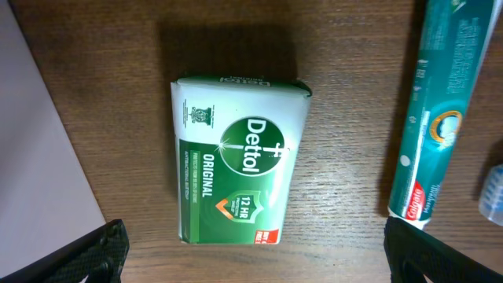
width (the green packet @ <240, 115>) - 5.2 centimetres
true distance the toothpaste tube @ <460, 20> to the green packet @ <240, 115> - 9.6 centimetres
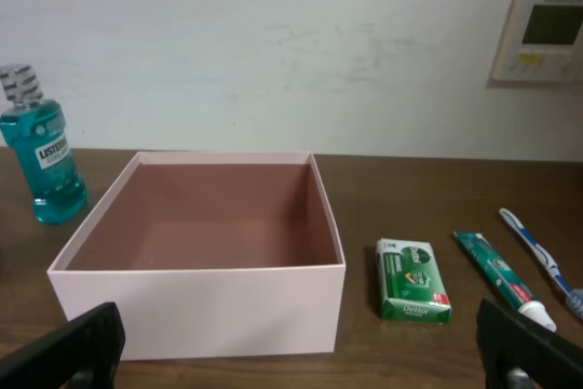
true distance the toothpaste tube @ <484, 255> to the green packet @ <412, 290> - 11.8 centimetres
